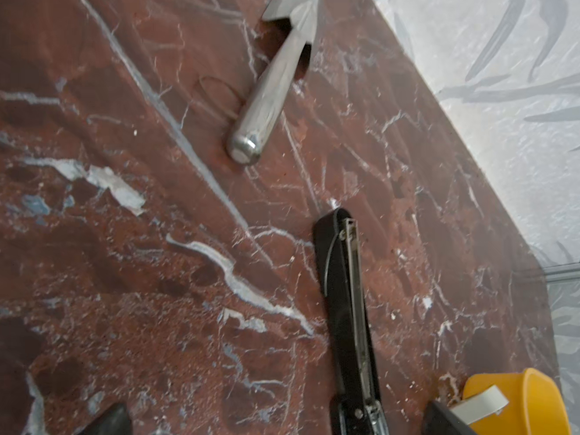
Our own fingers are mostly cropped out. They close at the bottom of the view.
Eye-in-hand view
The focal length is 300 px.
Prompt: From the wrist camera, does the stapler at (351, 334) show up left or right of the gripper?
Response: right

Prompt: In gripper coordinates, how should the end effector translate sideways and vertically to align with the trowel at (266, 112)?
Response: left by 0.2 in, then up by 3.0 in

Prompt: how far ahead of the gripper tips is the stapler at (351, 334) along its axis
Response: approx. 4.3 in

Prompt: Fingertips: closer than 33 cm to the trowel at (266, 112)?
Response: yes

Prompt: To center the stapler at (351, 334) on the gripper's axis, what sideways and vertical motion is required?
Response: right by 2.3 in, then down by 2.5 in

